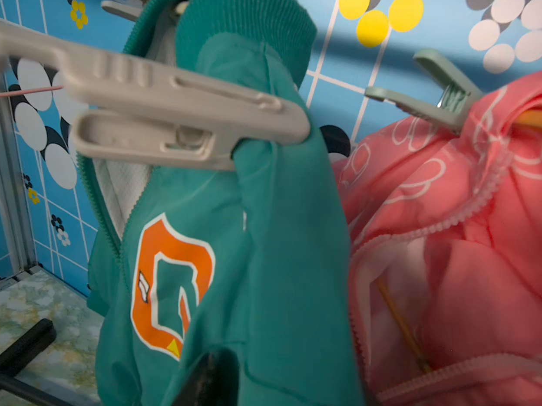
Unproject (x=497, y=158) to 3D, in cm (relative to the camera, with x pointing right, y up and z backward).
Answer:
(9.4, 1.7, -12.3)

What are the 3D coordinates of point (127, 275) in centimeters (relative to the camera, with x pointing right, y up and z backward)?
(-8.6, -4.1, -17.3)

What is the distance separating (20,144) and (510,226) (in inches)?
34.09

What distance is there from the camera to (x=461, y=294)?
0.433ft

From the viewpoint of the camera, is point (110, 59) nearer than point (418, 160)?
Yes

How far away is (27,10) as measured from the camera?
0.515 meters

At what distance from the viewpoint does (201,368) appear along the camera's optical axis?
7.5cm

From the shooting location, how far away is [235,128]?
7.8cm

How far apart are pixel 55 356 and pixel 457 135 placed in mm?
755

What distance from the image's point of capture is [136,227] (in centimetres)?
15.3

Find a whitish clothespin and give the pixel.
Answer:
[150, 103]

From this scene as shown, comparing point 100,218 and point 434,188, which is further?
point 100,218

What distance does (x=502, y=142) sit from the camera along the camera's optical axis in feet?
0.399

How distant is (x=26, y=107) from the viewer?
60.2 cm

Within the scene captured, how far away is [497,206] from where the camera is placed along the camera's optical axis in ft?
0.433

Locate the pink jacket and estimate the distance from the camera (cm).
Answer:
(510, 265), 12.8 cm

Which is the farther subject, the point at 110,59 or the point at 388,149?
the point at 388,149

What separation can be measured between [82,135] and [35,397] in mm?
640

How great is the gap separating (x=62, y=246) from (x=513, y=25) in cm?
89.7
